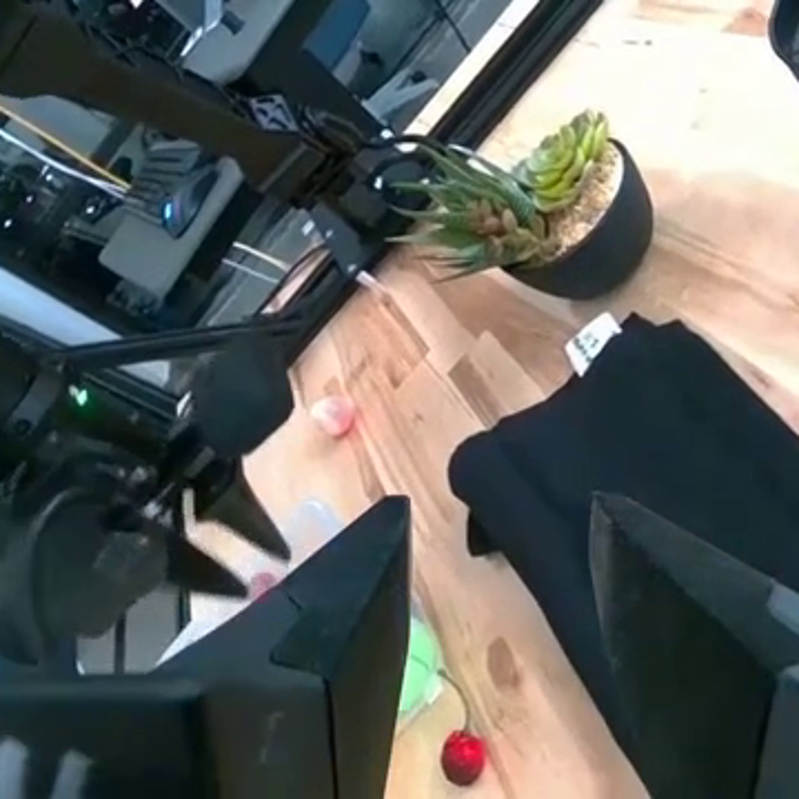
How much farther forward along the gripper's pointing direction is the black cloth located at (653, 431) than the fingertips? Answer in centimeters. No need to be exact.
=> The black cloth located at (653, 431) lies ahead of the gripper tips, along the gripper axis, by 24 cm.
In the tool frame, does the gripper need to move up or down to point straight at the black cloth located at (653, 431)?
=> In the tool frame, pointing straight at the black cloth located at (653, 431) requires the gripper to move down.
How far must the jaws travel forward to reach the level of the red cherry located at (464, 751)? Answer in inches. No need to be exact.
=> Along where the gripper points, the separation between its tips and the red cherry located at (464, 751) is 7 in.
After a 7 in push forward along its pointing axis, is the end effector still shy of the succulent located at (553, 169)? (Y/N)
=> Y
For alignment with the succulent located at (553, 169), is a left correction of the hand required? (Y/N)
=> N
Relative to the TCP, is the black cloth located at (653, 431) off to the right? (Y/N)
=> Y
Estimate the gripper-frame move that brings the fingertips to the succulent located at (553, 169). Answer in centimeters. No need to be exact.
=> In the gripper's frame, the offset from the fingertips to the succulent located at (553, 169) is 5 cm to the right, 3 cm up and 35 cm forward.
